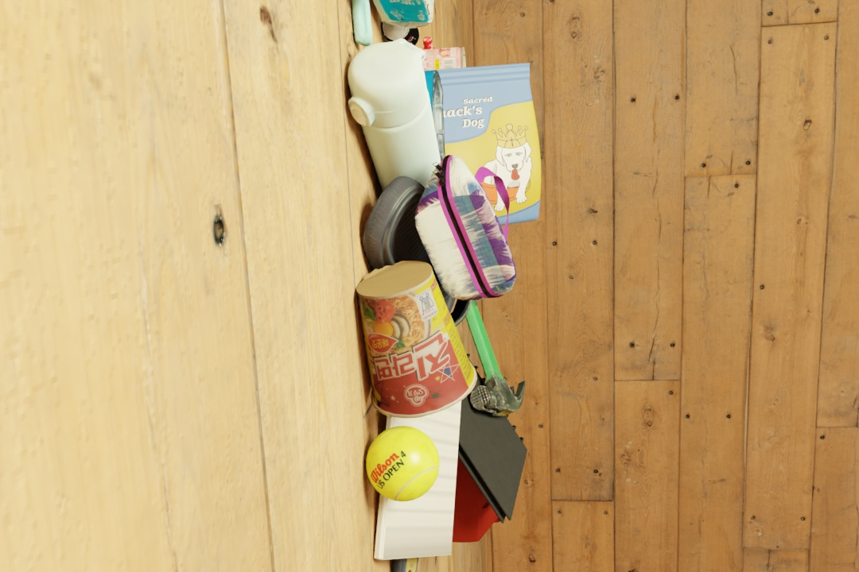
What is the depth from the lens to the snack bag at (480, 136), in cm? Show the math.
Edge pixels: (491, 65), (511, 223)
True span across the line of sight ~ 21.2 cm
Span in pixels = sqrt((511 - 491)**2 + (223 - 65)**2) = 159 px
Focal length ~ 730 px
Depth = focal length * true span / span in pixels = 730 * 21.2 / 159 = 97.3 cm
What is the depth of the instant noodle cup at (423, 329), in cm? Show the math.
Edge pixels: (385, 266), (434, 412)
True span across the line of sight ~ 13.6 cm
Span in pixels = sqrt((434 - 385)**2 + (412 - 266)**2) = 154 px
Depth = focal length * true span / span in pixels = 730 * 13.6 / 154 = 64.5 cm
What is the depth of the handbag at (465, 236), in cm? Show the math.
Edge pixels: (444, 157), (508, 292)
True span across the line of sight ~ 14.2 cm
Span in pixels = sqrt((508 - 444)**2 + (292 - 157)**2) = 149 px
Depth = focal length * true span / span in pixels = 730 * 14.2 / 149 = 69.6 cm
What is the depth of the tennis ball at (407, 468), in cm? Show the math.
Edge pixels: (402, 425), (402, 501)
True span across the line of sight ~ 6.7 cm
Span in pixels = 501 - 425 = 76 px
Depth = focal length * true span / span in pixels = 730 * 6.7 / 76 = 64.4 cm
